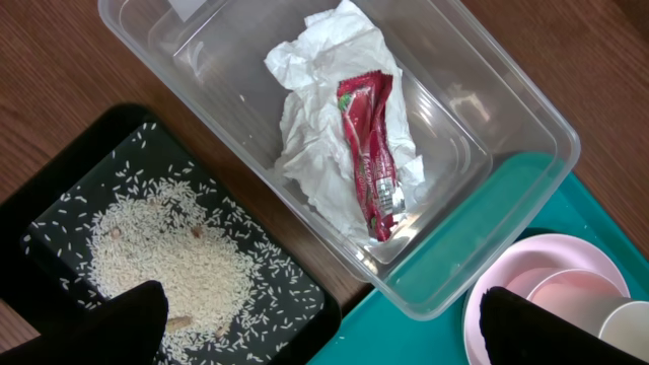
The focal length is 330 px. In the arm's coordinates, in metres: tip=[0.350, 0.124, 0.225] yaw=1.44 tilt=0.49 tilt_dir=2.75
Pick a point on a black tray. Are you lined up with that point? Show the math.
Black tray: pixel (61, 203)
Where the gripper would land: (293, 220)
Gap right in the image: about -0.211 m
Gap up in the image: about 0.017 m
Image right, in the arm's axes = (cos(yaw), sin(yaw)) = (cos(1.44), sin(1.44)) = (0.130, 0.991)
Image up, in the arm's axes = (-sin(yaw), cos(yaw)) = (-0.991, 0.130)
Move = gap right * image right + gap up * image up = -0.211 * (0.130, 0.991) + 0.017 * (-0.991, 0.130) = (-0.044, -0.207) m
Target = tip + move = (0.350, 0.124) + (-0.044, -0.207) = (0.306, -0.083) m
Distance to move = sqrt((-0.044)^2 + (-0.207)^2) = 0.212 m
Lined up (within 0.02 m)? 0.212 >= 0.02, so no
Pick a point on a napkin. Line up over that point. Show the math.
Napkin: pixel (325, 61)
Where the gripper would land: (293, 220)
Gap right in the image: about 0.024 m
Gap up in the image: about 0.144 m
Image right, in the arm's axes = (cos(yaw), sin(yaw)) = (cos(1.44), sin(1.44)) = (0.130, 0.991)
Image up, in the arm's axes = (-sin(yaw), cos(yaw)) = (-0.991, 0.130)
Move = gap right * image right + gap up * image up = 0.024 * (0.130, 0.991) + 0.144 * (-0.991, 0.130) = (-0.140, 0.043) m
Target = tip + move = (0.350, 0.124) + (-0.140, 0.043) = (0.210, 0.167) m
Distance to move = sqrt((-0.140)^2 + 0.043^2) = 0.146 m
Lined up before the move (within 0.02 m)? 0.146 >= 0.02, so no
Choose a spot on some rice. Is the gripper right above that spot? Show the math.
Rice: pixel (173, 252)
Where the gripper would land: (293, 220)
Gap right in the image: about -0.112 m
Gap up in the image: about -0.030 m
Image right, in the arm's axes = (cos(yaw), sin(yaw)) = (cos(1.44), sin(1.44)) = (0.130, 0.991)
Image up, in the arm's axes = (-sin(yaw), cos(yaw)) = (-0.991, 0.130)
Move = gap right * image right + gap up * image up = -0.112 * (0.130, 0.991) + (-0.030) * (-0.991, 0.130) = (0.015, -0.115) m
Target = tip + move = (0.350, 0.124) + (0.015, -0.115) = (0.365, 0.009) m
Distance to move = sqrt(0.015^2 + (-0.115)^2) = 0.116 m
Lined up (within 0.02 m)? 0.116 >= 0.02, so no
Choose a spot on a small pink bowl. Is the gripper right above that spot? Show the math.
Small pink bowl: pixel (568, 289)
Where the gripper would land: (293, 220)
Gap right in the image: about 0.253 m
Gap up in the image: about -0.060 m
Image right, in the arm's axes = (cos(yaw), sin(yaw)) = (cos(1.44), sin(1.44)) = (0.130, 0.991)
Image up, in the arm's axes = (-sin(yaw), cos(yaw)) = (-0.991, 0.130)
Move = gap right * image right + gap up * image up = 0.253 * (0.130, 0.991) + (-0.060) * (-0.991, 0.130) = (0.092, 0.243) m
Target = tip + move = (0.350, 0.124) + (0.092, 0.243) = (0.442, 0.367) m
Distance to move = sqrt(0.092^2 + 0.243^2) = 0.260 m
Lined up (within 0.02 m)? 0.260 >= 0.02, so no
